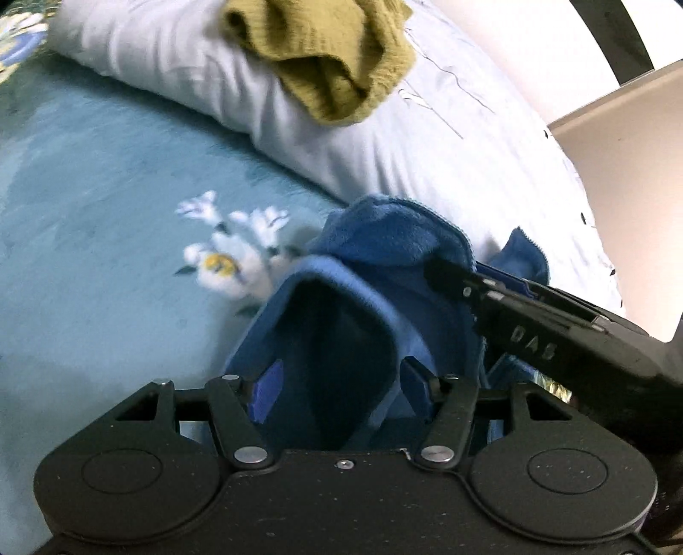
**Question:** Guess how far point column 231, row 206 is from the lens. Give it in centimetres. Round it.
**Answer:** About 22 centimetres

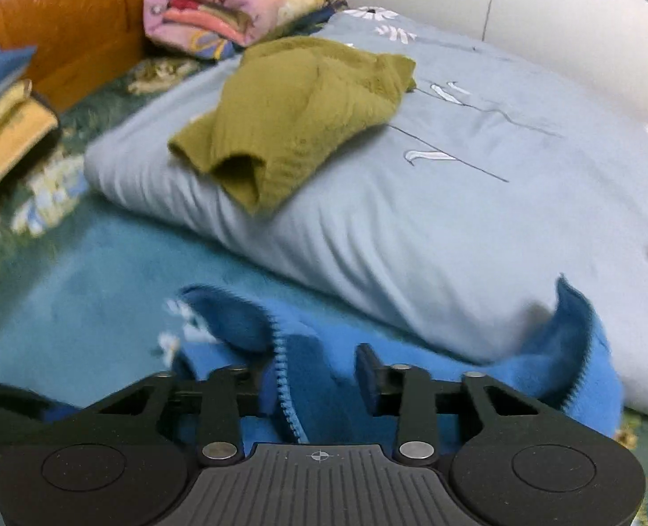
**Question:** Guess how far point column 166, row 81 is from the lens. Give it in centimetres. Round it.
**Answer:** About 64 centimetres

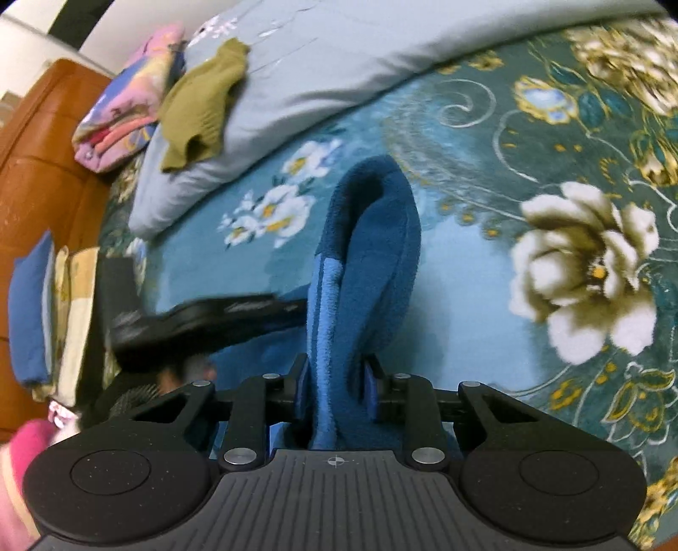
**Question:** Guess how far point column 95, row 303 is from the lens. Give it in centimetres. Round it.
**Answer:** About 64 centimetres

